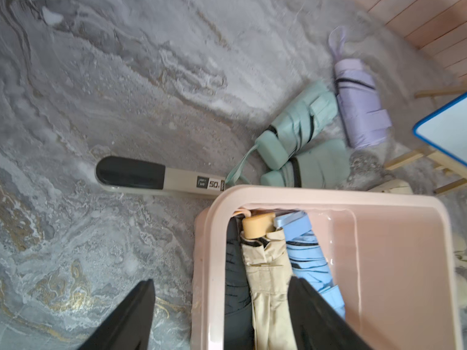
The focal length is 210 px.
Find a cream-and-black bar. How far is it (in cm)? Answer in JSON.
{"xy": [123, 175], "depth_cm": 20.1}
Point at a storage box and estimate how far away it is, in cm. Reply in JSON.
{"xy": [383, 235], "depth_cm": 29.2}
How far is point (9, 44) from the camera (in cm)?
22.8
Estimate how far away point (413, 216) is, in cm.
25.5
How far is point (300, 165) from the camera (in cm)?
30.9
